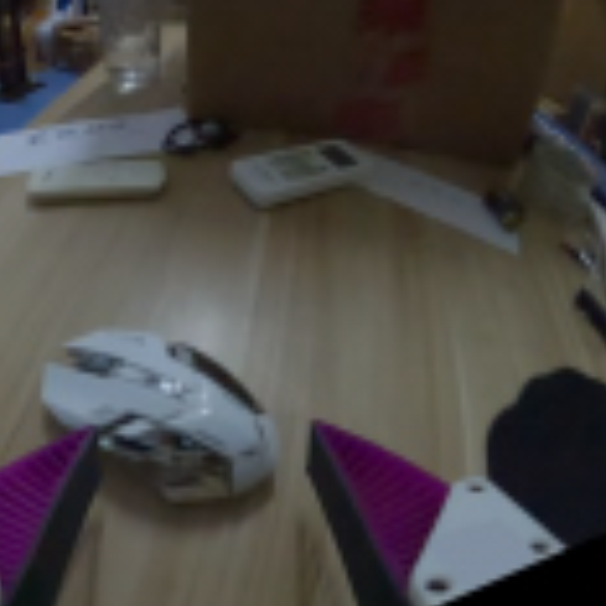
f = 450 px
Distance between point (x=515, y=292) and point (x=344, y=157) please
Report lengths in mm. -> 200mm or so.
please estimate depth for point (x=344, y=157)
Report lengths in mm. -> Point (x=344, y=157) sits about 412mm away.
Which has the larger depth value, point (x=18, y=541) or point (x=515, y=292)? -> Point (x=515, y=292), by depth.
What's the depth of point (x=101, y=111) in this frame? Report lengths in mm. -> Maybe 447mm.
